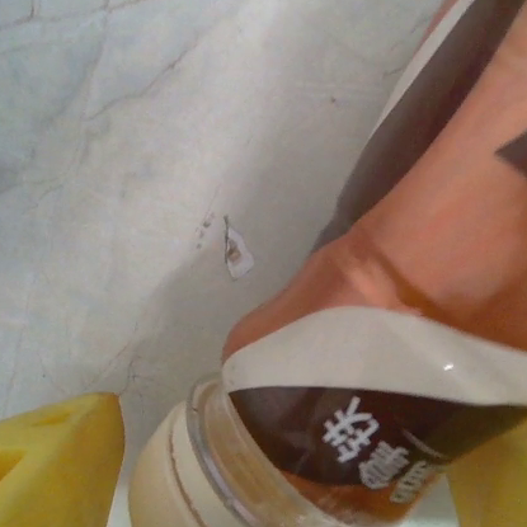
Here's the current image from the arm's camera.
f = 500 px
Question: From the wrist cam's point of view, where is the brown bottle at column 512, row 217 relative to the gripper's aim, horizontally and vertically?
Answer: Right: 2.2 cm, up: 5.2 cm

Question: How far back from the lens is the brown bottle at column 512, row 217?
Answer: 4.9 cm

Question: The pale cap at column 170, row 484, left of the hand or right of it?
Answer: Left

